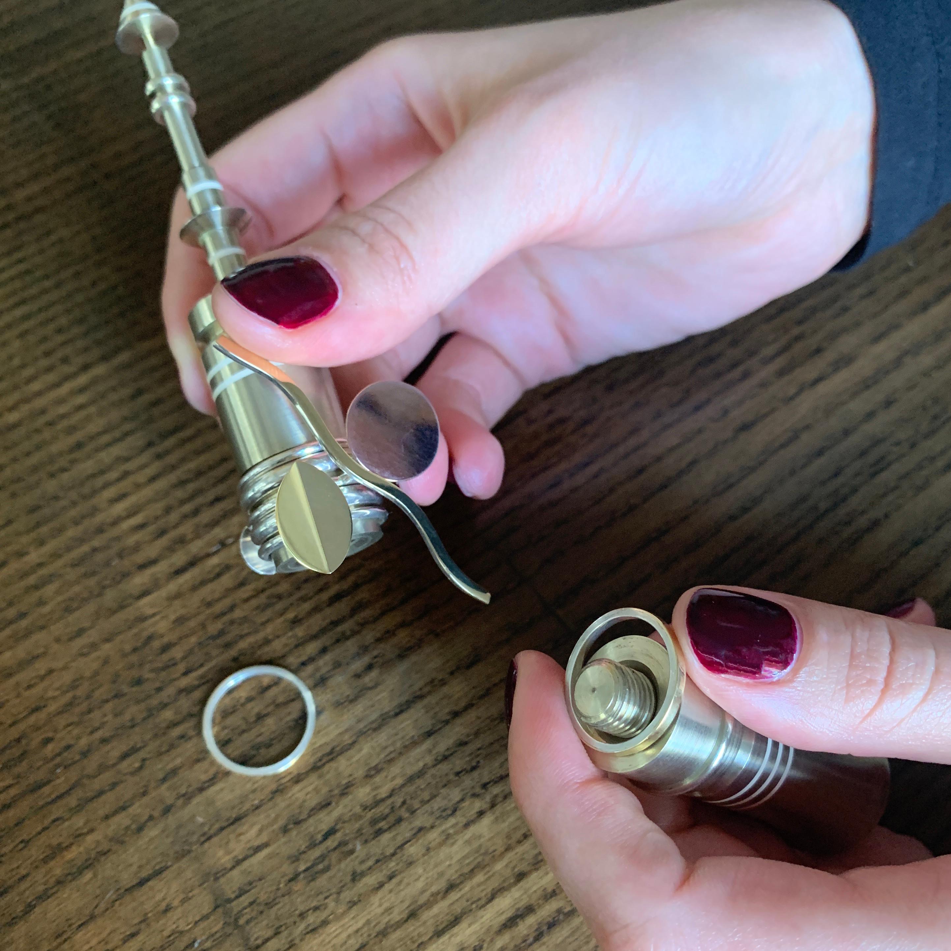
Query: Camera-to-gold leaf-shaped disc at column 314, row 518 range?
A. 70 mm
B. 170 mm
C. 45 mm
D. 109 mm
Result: B.
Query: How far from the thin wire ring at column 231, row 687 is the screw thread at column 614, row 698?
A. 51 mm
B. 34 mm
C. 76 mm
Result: C.
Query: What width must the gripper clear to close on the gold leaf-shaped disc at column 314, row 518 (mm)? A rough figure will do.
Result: 11 mm
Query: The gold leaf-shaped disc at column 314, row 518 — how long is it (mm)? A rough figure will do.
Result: 18 mm
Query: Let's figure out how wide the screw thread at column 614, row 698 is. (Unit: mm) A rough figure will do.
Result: 10 mm
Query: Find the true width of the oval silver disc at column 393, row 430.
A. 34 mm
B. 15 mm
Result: B.
